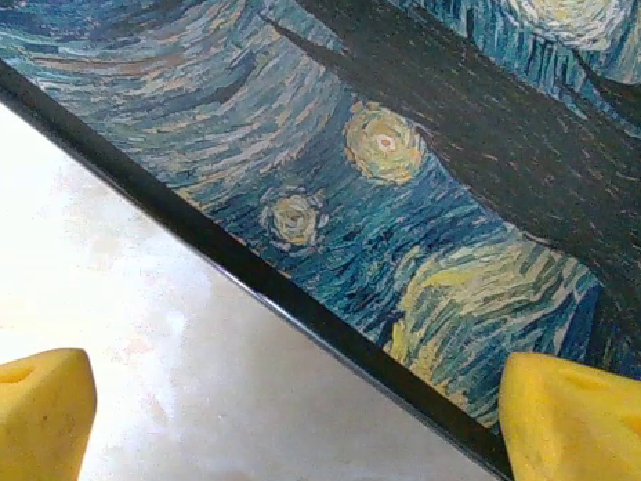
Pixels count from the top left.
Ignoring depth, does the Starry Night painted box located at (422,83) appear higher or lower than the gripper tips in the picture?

higher

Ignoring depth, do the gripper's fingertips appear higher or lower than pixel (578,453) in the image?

higher

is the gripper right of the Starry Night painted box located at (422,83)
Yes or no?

no

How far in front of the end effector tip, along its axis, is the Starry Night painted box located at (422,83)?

2.7 cm

